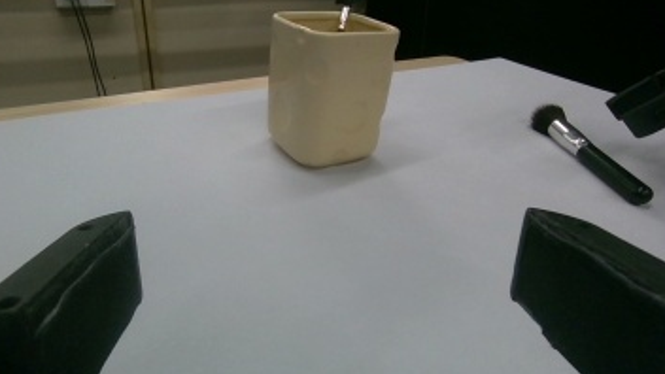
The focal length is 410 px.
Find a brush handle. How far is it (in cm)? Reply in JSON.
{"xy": [614, 176], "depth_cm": 34.2}
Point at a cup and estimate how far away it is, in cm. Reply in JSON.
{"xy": [331, 65], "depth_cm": 28.8}
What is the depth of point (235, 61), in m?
1.662
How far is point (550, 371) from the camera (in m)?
0.196
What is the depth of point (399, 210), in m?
0.302
